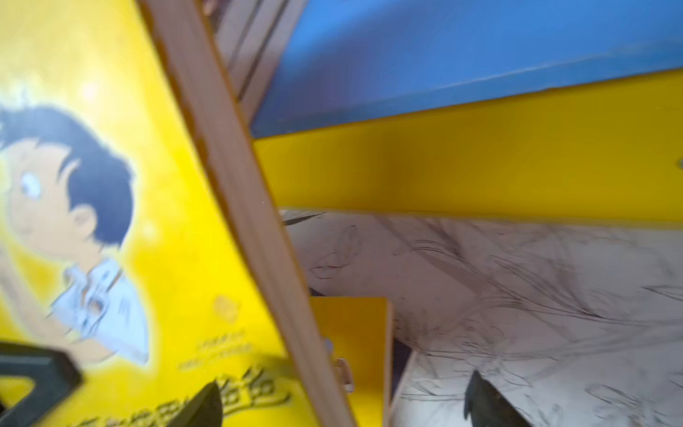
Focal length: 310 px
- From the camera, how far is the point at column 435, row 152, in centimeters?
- 29.3 centimeters
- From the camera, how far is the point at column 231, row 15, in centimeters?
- 22.6 centimeters
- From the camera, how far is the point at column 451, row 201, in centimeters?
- 26.6 centimeters
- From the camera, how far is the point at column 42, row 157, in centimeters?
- 9.1 centimeters
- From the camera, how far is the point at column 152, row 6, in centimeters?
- 6.8 centimeters
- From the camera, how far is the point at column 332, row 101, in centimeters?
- 18.8 centimeters
